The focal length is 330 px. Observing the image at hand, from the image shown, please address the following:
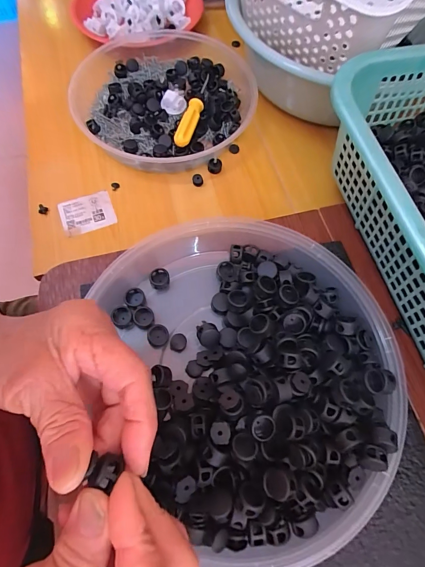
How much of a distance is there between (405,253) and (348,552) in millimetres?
216

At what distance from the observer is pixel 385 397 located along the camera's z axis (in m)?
0.24

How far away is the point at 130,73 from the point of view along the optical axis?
1.458 ft

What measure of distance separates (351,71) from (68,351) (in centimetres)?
31.4

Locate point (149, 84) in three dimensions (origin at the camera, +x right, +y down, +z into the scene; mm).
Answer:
(-87, -268, 437)

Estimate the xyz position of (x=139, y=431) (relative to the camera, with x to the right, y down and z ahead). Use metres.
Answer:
(-0.035, 0.070, 0.159)

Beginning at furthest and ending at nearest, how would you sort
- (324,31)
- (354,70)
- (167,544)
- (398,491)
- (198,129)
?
(198,129) → (324,31) → (354,70) → (398,491) → (167,544)

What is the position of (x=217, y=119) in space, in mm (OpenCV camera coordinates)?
(5, -206, 411)

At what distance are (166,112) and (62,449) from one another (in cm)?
40.0

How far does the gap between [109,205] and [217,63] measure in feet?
0.86

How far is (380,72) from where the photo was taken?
1.002 ft

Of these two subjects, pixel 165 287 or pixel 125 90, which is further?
pixel 125 90

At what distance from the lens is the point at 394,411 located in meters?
0.24

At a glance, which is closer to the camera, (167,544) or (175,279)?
(167,544)

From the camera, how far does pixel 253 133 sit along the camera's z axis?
422 mm

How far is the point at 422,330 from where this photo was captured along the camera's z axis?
278 millimetres

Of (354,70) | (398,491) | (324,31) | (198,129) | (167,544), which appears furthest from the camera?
(198,129)

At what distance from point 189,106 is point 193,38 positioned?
0.406 feet

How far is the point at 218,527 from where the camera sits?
208 millimetres

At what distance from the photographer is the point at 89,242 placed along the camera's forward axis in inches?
14.53

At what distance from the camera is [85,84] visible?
18.79 inches

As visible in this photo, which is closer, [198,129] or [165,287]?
[165,287]

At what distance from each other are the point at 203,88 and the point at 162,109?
0.246ft
